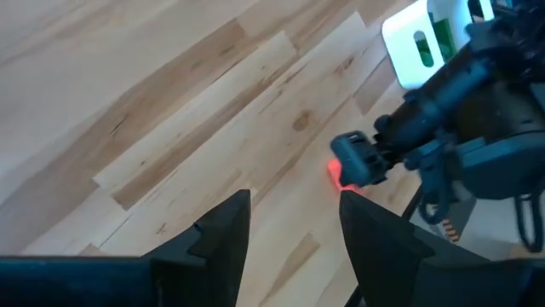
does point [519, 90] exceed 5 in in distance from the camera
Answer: yes
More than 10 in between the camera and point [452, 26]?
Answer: yes
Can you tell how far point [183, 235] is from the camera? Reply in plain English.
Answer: 2.7 in or so.
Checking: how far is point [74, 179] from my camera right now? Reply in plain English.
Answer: The depth is 9.7 in.
